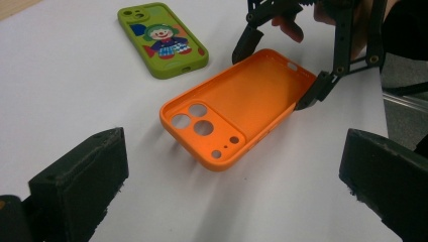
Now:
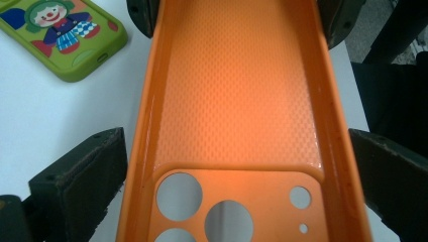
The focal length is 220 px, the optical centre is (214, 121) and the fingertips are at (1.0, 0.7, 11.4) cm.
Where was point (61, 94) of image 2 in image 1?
[147, 84]
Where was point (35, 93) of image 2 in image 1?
[131, 78]
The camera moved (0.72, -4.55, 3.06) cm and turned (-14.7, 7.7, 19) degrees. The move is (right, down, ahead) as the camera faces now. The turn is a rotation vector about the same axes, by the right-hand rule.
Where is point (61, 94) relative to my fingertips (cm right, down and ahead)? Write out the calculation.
Match in image 1: (147, 84)
Lens distortion: small
Without the rotation = (147, 84) rotated by (14.7, -7.7, -19) degrees = (88, 52)
Disparity in y = 52 − 94 = -42 px
Pixels from centre = 52 − 121 = -69 px
Depth = (focal length × move down − pixels from centre × move ahead) ÷ disparity = (220 × (-4.55) − (-69) × 3.06) ÷ (-42) = (-1001 − (-211.14)) ÷ (-42) = -789.86 ÷ (-42) = 18.8 cm
Right of the camera = (x − centre x) × depth ÷ focal length = (61 − 214) × 18.8 ÷ 220 = -13.1 cm
Down from the camera = (y − centre y) × depth ÷ focal length = (94 − 121) × 18.8 ÷ 220 = -2.3 cm
Offset = (right, down, depth) − fingertips = (-13.1, -2.3, 18.8) − (1.0, 0.7, 11.4) = (-14.1, -3.0, 7.4) cm
Would the fingertips close on that exact spot? no
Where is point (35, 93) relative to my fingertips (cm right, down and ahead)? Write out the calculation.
Match in image 1: (131, 78)
Lens distortion: small
Without the rotation = (131, 78) rotated by (14.7, -7.7, -19) degrees = (67, 51)
Disparity in y = 51 − 93 = -42 px
Pixels from centre = 51 − 121 = -70 px
Depth = (focal length × move down − pixels from centre × move ahead) ÷ disparity = (220 × (-4.55) − (-70) × 3.06) ÷ (-42) = (-1001 − (-214.2)) ÷ (-42) = -786.8 ÷ (-42) = 18.7 cm
Right of the camera = (x − centre x) × depth ÷ focal length = (35 − 214) × 18.7 ÷ 220 = -15.2 cm
Down from the camera = (y − centre y) × depth ÷ focal length = (93 − 121) × 18.7 ÷ 220 = -2.4 cm
Offset = (right, down, depth) − fingertips = (-15.2, -2.4, 18.7) − (1.0, 0.7, 11.4) = (-16.2, -3.1, 7.3) cm
Would the fingertips close on that exact spot? no
